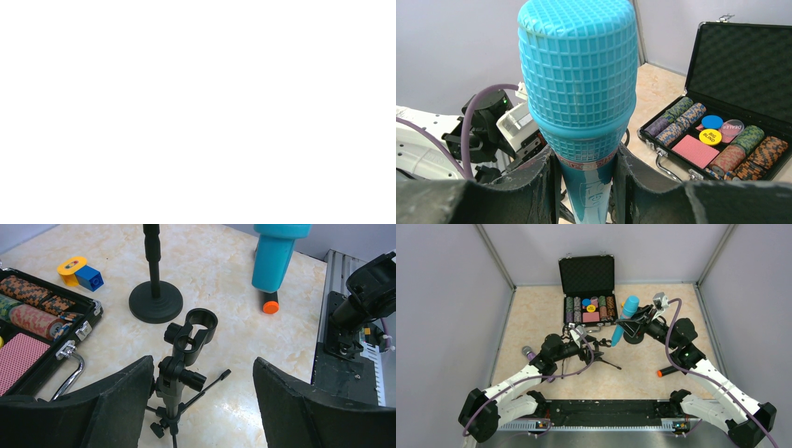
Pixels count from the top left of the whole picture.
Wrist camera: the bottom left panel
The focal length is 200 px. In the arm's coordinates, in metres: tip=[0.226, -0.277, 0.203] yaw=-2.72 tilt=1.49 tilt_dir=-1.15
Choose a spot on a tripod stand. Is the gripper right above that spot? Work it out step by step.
Tripod stand: at (180, 368)
Where the gripper would land: (189, 422)
Offset right in the image ≈ -0.016 m
Offset up in the image ≈ -0.002 m
Image right, in the arm's axes = (cos(yaw), sin(yaw)) = (cos(-2.72), sin(-2.72)) = (-0.912, -0.409)
Image up, in the arm's axes = (-sin(yaw), cos(yaw)) = (0.409, -0.912)
Move = offset right × image right + offset up × image up = -0.016 × (-0.912, -0.409) + (-0.002) × (0.409, -0.912) = (0.014, 0.008) m
Target = tip + move = (0.226, -0.277) + (0.014, 0.008) = (0.240, -0.269) m
Distance to move = √(0.014² + 0.008²) = 0.016 m
Lined up (within 0.02 m)? 0.016 < 0.02, so yes
